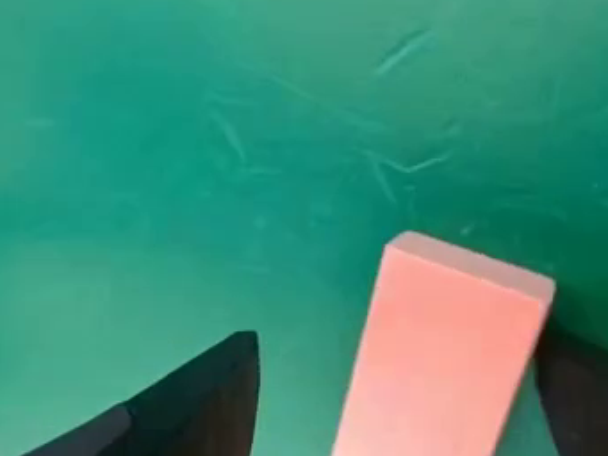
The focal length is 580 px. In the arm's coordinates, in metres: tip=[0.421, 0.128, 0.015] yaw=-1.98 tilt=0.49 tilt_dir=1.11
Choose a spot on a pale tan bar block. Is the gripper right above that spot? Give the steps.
Pale tan bar block: at (437, 396)
Spot straight below the gripper: (404, 343)
Gap right in the picture ≈ 0.007 m
Gap up in the picture ≈ -0.009 m
Picture right, in the arm's axes = (cos(yaw), sin(yaw)) = (cos(-1.98), sin(-1.98)) = (-0.398, -0.917)
Picture up, in the arm's axes = (-sin(yaw), cos(yaw)) = (0.917, -0.398)
Move = gap right × picture right + gap up × picture up = 0.007 × (-0.398, -0.917) + (-0.009) × (0.917, -0.398) = (-0.011, -0.003) m
Goal = tip + move = (0.421, 0.128) + (-0.011, -0.003) = (0.410, 0.125) m
Distance to move = √((-0.011)² + (-0.003)²) = 0.011 m
Lined up (within 0.02 m)? 0.011 < 0.02, so yes
